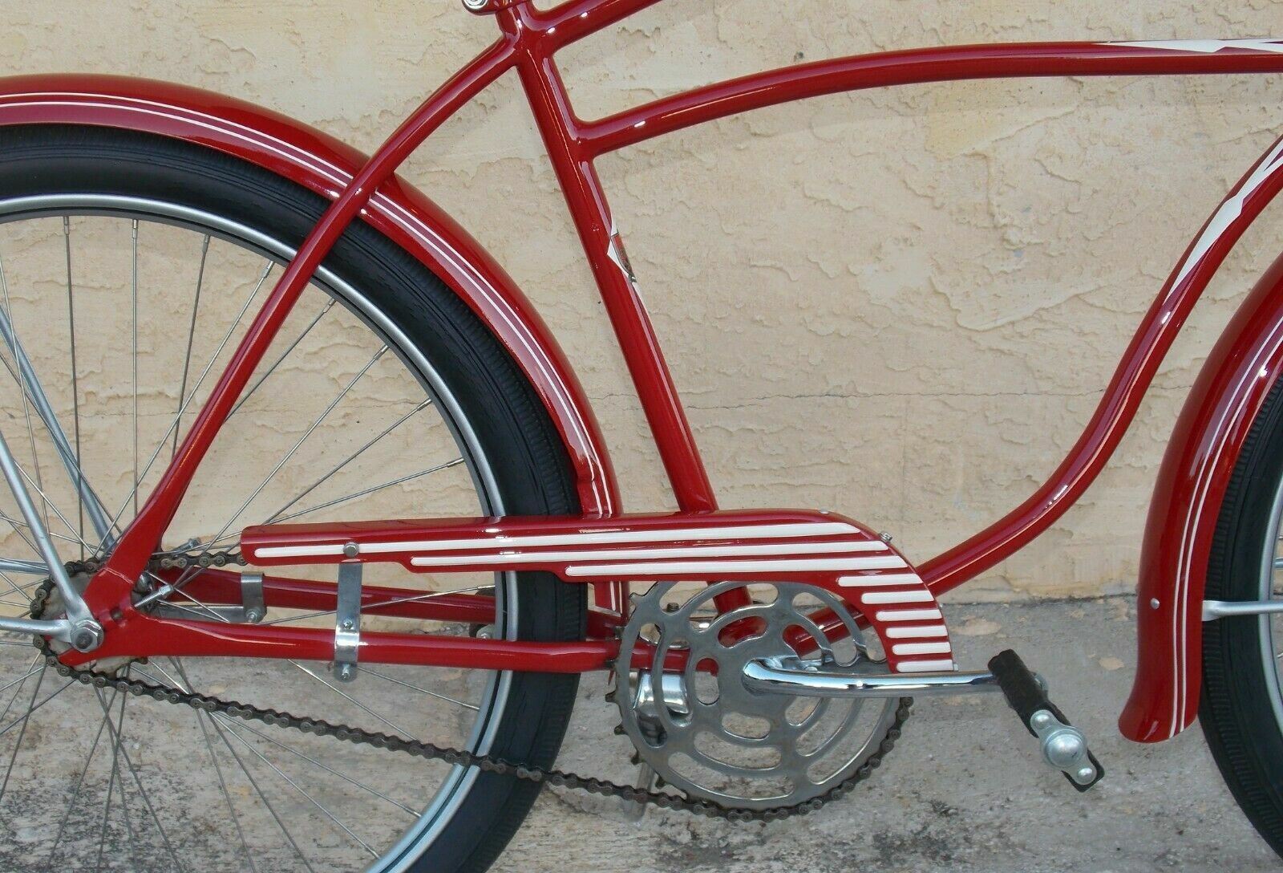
The seat tube at (616,278) is roughly 2.4 centimetres across.
The metal clamp at (346,622) is roughly 1.6 centimetres across.
For the seat tube at (616,278) versus the bicycle chain at (416,745), the larger object is the bicycle chain.
